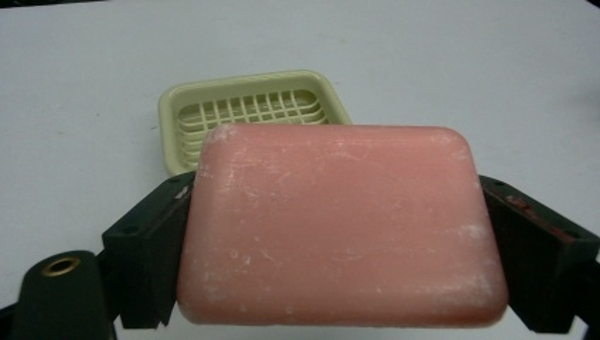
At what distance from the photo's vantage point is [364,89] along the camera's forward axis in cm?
28.0

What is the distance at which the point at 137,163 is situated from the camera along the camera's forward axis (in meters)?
0.209

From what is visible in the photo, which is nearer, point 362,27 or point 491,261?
point 491,261

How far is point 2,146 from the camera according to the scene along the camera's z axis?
205 mm

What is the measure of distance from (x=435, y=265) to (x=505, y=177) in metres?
0.216

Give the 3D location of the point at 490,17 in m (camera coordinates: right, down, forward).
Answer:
(0.244, -0.196, 0.391)

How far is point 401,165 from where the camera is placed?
0.260 feet

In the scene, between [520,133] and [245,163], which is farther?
[520,133]

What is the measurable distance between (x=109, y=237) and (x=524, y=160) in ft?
0.965

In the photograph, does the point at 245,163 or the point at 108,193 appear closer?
the point at 245,163

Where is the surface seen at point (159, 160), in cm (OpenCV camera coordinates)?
(-9.8, -0.7, 21.2)

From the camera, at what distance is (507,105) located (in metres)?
0.291

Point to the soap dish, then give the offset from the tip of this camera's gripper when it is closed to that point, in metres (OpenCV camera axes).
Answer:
(248,112), offset (-0.049, -0.051, 0.120)

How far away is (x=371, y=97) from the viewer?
0.904ft

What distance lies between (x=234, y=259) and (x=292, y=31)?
30.0 centimetres

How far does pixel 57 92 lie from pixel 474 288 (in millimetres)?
297

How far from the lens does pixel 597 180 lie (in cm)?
24.9

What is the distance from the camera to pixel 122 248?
62mm
